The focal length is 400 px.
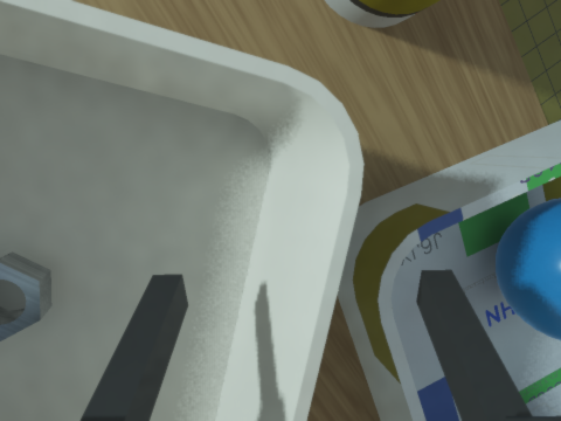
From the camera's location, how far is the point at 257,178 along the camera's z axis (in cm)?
17.3

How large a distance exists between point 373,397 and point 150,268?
131mm

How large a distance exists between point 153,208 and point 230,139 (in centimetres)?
4.2

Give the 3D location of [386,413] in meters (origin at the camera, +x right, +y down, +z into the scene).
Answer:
(0.051, 0.098, 0.192)

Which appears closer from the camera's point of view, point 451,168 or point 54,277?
point 54,277

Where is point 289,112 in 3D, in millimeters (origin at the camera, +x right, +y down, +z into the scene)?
(2, -27, 110)

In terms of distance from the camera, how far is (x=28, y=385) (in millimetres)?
165

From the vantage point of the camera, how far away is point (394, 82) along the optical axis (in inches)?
7.25

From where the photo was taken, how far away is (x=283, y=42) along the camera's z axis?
17.0cm

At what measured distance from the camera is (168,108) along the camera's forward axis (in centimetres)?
16.1

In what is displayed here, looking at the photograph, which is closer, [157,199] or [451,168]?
[157,199]

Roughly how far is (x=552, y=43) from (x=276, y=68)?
193 mm

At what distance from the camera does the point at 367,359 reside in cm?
18.6

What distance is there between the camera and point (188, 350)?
0.178 metres

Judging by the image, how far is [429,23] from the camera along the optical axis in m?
0.184
